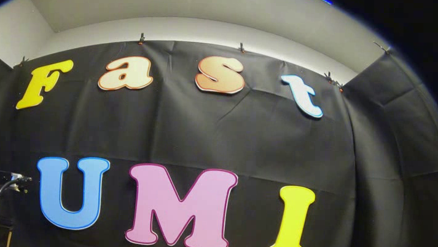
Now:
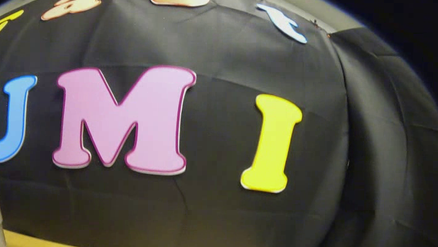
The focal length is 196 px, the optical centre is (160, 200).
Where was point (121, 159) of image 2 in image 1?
[181, 241]
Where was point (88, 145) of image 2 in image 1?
[156, 229]
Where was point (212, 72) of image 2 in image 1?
[249, 172]
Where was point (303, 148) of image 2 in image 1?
[316, 220]
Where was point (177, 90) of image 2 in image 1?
[224, 191]
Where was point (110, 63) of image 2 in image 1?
[172, 162]
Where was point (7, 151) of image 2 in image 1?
[83, 222]
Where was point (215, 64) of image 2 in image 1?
[251, 163]
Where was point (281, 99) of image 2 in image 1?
[299, 187]
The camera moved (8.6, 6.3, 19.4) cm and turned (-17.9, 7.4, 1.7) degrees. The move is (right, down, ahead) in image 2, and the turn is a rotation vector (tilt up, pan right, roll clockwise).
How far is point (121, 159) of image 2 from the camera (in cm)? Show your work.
In image 1: (181, 241)
Lens distortion: too large to triangulate
Estimated depth ≈ 47.2 cm
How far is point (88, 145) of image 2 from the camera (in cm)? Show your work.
In image 1: (156, 229)
Lens distortion: too large to triangulate
Estimated depth ≈ 45.6 cm
